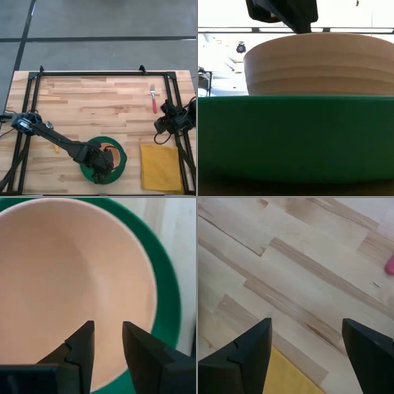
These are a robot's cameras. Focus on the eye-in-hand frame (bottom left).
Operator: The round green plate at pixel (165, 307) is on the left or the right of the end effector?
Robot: Pretty sure it's right.
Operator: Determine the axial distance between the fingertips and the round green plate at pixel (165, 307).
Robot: Roughly 93 mm ahead of the tips.
